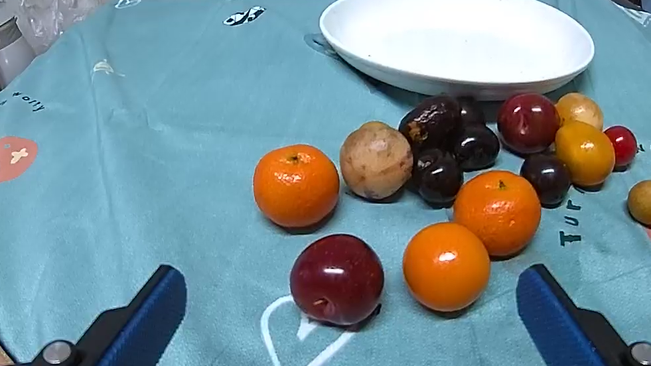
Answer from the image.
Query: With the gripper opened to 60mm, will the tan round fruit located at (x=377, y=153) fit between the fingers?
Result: Yep.
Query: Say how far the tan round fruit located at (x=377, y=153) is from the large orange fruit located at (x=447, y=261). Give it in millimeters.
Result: 74
